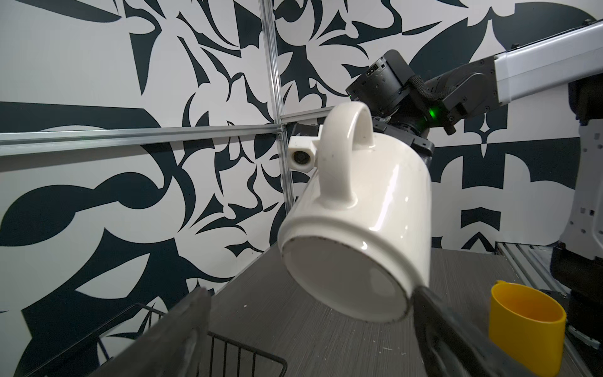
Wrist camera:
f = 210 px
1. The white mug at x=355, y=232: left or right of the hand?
Right
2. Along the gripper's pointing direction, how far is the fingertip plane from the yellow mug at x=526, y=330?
About 124mm
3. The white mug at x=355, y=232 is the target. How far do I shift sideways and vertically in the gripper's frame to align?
20mm to the right, 29mm up
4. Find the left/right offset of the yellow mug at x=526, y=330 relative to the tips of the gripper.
330mm to the right
